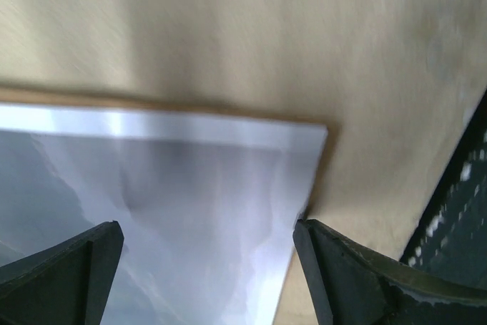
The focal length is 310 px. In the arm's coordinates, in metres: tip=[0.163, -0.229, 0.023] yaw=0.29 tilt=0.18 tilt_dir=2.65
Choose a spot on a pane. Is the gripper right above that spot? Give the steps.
Pane: pixel (200, 178)
Where the gripper would land: (214, 210)
Gap right in the picture ≈ -0.006 m
Gap up in the picture ≈ 0.021 m
Picture right, in the arm's axes = (cos(yaw), sin(yaw)) = (cos(0.29), sin(0.29)) = (0.958, 0.286)
Picture up, in the arm's axes = (-sin(yaw), cos(yaw)) = (-0.286, 0.958)
Move = gap right × picture right + gap up × picture up = -0.006 × (0.958, 0.286) + 0.021 × (-0.286, 0.958) = (-0.012, 0.018) m
New position = tip + move = (0.163, -0.229) + (-0.012, 0.018) = (0.151, -0.211) m
Length of the move = √((-0.012)² + 0.018²) = 0.022 m
Lined up (within 0.02 m)? 0.022 ≥ 0.02, so no
